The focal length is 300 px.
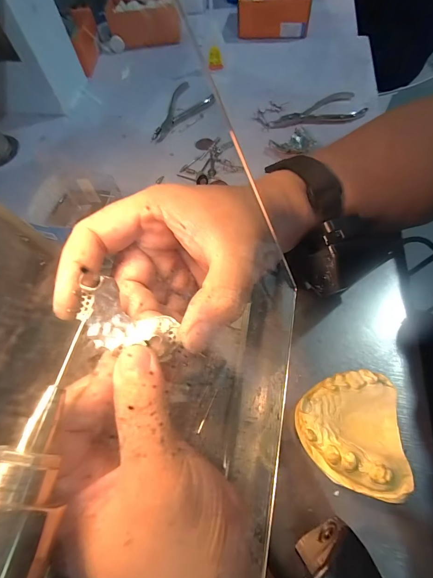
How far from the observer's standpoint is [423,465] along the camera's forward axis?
0.205 m

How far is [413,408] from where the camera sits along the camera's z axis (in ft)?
0.721

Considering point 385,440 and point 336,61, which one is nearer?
point 385,440

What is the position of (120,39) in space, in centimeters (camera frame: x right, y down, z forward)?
(-16.3, -42.5, 49.6)

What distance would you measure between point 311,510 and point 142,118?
0.464 meters

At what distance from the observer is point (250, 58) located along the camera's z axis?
471 millimetres

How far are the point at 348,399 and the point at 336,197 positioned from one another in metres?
0.139

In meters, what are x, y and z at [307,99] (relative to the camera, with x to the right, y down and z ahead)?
(0.126, -0.264, 0.406)

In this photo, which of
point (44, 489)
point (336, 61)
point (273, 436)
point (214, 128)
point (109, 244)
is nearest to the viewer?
point (44, 489)

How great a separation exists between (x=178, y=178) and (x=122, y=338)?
252 millimetres

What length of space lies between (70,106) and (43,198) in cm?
23.2

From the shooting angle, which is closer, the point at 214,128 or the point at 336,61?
the point at 214,128

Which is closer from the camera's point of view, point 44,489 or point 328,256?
point 44,489

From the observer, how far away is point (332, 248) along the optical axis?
0.191 metres

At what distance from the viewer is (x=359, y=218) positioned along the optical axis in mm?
220

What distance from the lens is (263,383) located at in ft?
0.787

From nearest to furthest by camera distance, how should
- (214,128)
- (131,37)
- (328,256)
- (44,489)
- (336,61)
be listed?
1. (44,489)
2. (328,256)
3. (214,128)
4. (336,61)
5. (131,37)

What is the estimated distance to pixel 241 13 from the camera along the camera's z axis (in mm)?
493

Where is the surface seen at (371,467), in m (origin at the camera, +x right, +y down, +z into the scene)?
(0.089, 0.102, 0.177)

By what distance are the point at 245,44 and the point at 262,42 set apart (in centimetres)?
2.9

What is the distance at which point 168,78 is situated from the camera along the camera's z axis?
17.99 inches

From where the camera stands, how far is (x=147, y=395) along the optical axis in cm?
12.7

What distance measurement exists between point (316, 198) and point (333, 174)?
23 mm
